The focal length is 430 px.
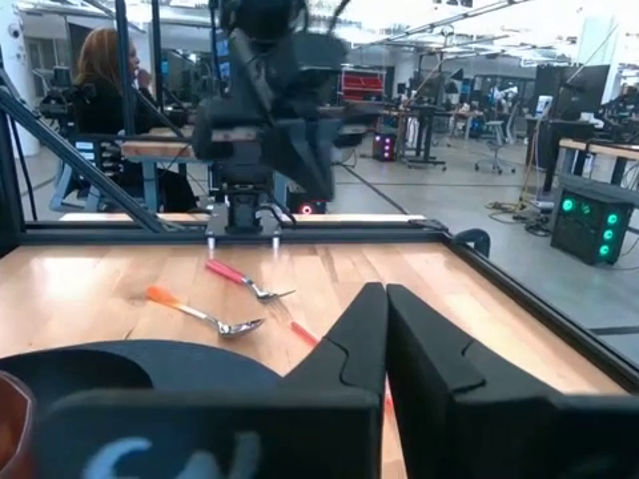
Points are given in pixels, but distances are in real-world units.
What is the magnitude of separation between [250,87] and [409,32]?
5159mm

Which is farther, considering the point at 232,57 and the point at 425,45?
the point at 425,45

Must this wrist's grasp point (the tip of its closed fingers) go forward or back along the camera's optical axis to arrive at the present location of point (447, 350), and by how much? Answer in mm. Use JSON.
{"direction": "back", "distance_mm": 40}

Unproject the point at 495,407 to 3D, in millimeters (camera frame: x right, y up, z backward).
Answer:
(19, -18, -46)

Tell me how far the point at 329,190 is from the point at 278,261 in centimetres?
32.5

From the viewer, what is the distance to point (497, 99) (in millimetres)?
5176

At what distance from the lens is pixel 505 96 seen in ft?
16.954

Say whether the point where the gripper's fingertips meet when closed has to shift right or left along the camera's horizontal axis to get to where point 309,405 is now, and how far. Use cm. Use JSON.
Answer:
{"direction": "left", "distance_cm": 1.6}

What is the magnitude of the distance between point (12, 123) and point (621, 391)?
0.883m

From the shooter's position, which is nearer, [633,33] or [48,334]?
[48,334]

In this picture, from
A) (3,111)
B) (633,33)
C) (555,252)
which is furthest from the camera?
(633,33)

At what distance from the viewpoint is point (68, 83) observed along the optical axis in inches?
77.85

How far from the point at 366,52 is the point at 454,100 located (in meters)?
1.233

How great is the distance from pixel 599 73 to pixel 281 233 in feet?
12.948

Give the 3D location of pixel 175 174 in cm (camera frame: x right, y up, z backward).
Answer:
(-68.3, 30.8, -207.5)

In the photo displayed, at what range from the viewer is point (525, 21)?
188.38 inches

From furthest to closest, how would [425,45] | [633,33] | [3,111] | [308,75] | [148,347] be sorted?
[425,45], [633,33], [3,111], [148,347], [308,75]

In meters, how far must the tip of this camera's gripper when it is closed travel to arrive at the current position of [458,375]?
0.048

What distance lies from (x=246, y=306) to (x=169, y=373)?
6.10 inches

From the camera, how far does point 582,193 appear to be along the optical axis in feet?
10.813

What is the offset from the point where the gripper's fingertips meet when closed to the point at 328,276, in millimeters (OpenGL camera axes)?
(-1, -37, -547)

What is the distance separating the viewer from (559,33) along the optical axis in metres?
4.750

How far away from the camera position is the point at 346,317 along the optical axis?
0.276ft

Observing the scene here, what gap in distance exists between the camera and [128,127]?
6.727 ft

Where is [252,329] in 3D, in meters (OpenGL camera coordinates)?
(-0.076, -0.103, -0.499)

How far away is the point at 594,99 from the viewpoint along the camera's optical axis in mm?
3555

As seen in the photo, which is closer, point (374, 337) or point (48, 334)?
point (374, 337)
